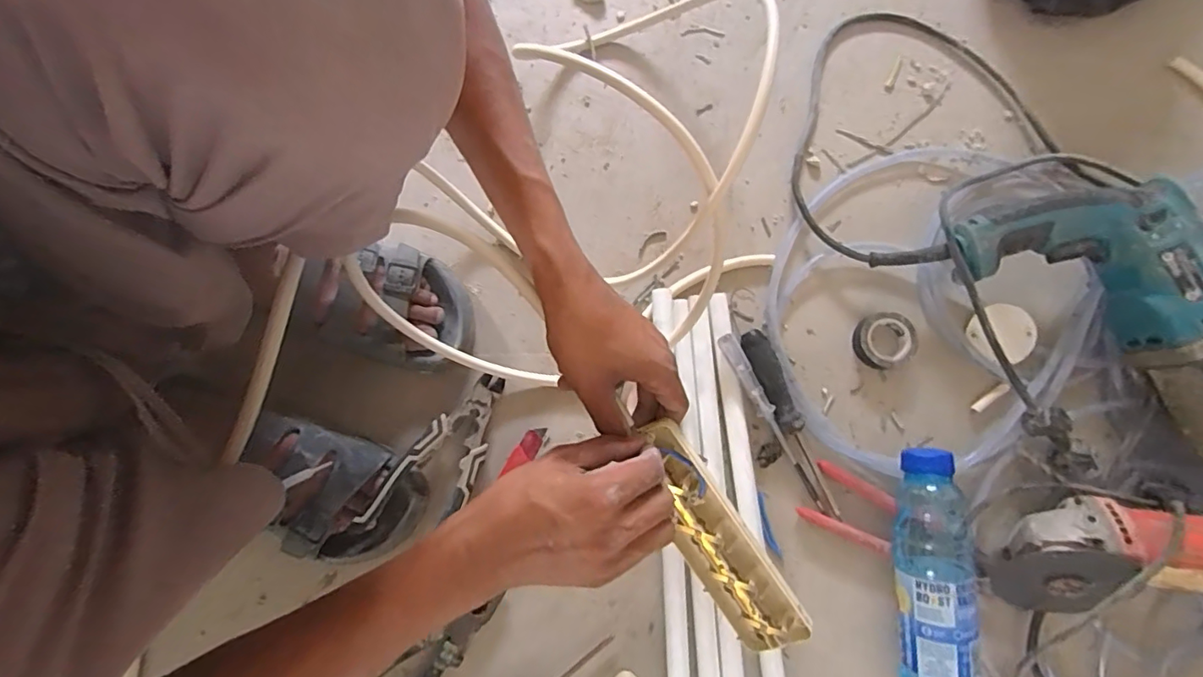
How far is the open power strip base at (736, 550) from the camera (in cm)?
40.3
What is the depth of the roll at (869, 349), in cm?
54.0
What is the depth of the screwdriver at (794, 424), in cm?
52.1
